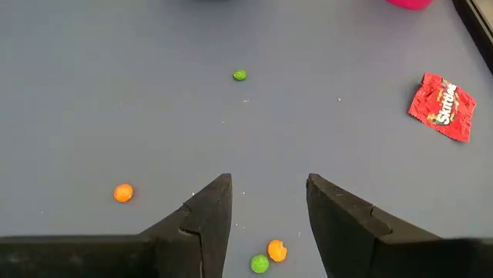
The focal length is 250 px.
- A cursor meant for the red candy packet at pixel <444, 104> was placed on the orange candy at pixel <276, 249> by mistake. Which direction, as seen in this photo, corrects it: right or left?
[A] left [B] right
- [B] right
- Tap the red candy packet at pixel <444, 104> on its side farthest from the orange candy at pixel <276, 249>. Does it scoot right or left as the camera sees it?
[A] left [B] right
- [A] left
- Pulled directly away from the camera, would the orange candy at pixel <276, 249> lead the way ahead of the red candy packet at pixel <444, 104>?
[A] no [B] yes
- [A] no
